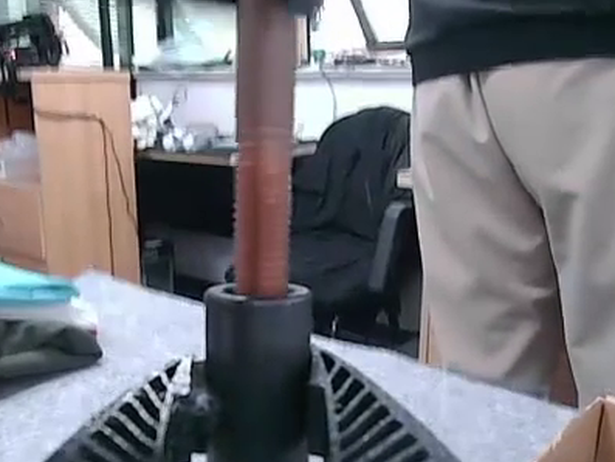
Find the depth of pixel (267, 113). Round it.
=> Approximately 13 centimeters
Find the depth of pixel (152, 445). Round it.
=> Approximately 10 centimeters
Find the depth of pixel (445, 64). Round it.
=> Approximately 67 centimeters
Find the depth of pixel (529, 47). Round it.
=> Approximately 61 centimeters
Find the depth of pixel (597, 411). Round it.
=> Approximately 39 centimeters
